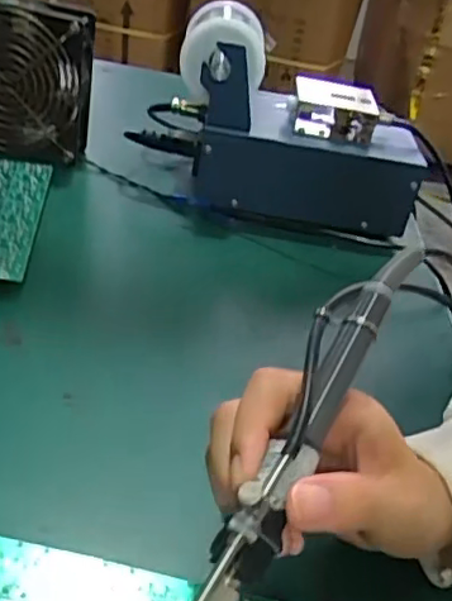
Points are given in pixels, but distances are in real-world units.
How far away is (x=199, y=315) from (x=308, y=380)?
0.760 ft

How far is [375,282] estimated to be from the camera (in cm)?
27.5

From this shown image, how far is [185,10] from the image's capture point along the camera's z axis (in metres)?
2.270

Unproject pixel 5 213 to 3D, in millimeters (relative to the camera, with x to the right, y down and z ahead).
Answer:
(-157, -62, 502)

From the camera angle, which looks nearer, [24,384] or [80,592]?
[80,592]

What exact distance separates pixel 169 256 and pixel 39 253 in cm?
9.6

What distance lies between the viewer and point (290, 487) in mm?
233

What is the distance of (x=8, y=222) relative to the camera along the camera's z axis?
49.3 centimetres

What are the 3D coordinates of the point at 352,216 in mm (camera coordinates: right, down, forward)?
(103, -68, 588)

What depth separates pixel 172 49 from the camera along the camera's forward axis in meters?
2.385

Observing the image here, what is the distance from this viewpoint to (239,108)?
1.786 feet

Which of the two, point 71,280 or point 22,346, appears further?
point 71,280

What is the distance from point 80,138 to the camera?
616 mm

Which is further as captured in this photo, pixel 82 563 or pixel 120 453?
pixel 120 453

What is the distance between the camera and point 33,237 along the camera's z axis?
1.591 feet

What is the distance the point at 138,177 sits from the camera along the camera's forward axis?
0.613 m

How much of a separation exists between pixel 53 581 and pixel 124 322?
0.717 ft

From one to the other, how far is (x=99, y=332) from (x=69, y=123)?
0.780 ft

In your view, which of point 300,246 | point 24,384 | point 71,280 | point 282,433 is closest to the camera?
point 282,433

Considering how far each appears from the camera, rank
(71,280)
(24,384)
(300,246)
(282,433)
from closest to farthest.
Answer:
(282,433), (24,384), (71,280), (300,246)

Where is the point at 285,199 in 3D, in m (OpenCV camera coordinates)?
(0.047, -0.081, 0.576)

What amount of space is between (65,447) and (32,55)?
0.333 metres

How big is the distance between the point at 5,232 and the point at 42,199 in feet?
0.201
